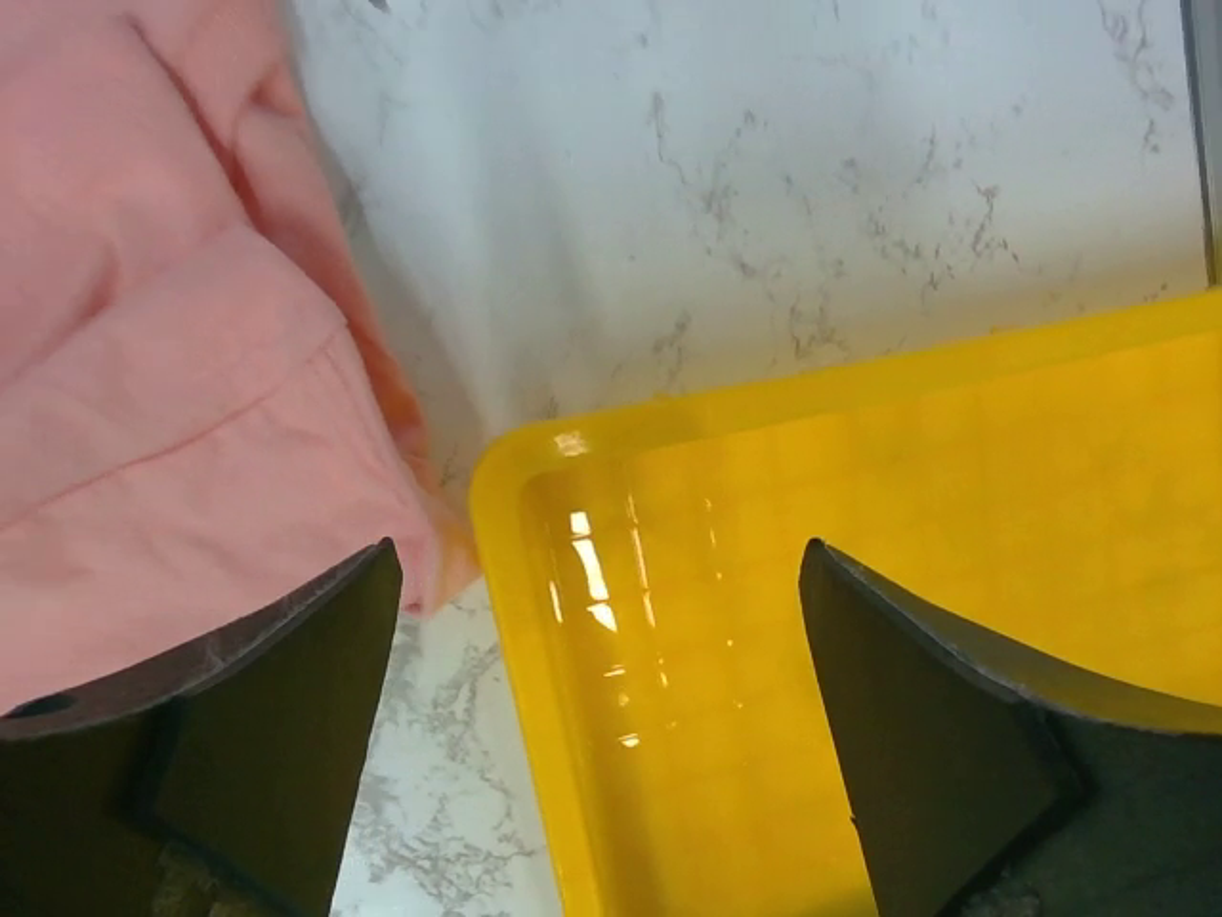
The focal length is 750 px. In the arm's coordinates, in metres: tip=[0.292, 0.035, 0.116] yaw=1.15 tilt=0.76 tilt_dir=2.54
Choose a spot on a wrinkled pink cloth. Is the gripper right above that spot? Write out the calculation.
Wrinkled pink cloth: at (214, 430)
Spot straight below the gripper: (550, 487)
Error right in the picture ≈ -0.103 m
Error up in the picture ≈ 0.021 m
Picture right, in the arm's axes = (cos(yaw), sin(yaw)) = (cos(1.15), sin(1.15)) = (0.408, 0.913)
Picture up, in the arm's axes = (-sin(yaw), cos(yaw)) = (-0.913, 0.408)
Move = error right × picture right + error up × picture up = -0.103 × (0.408, 0.913) + 0.021 × (-0.913, 0.408) = (-0.061, -0.085) m
Target = tip + move = (0.292, 0.035) + (-0.061, -0.085) = (0.231, -0.050) m
Length of the move = √((-0.061)² + (-0.085)²) = 0.105 m
Lined up (within 0.02 m)? 0.105 ≥ 0.02, so no
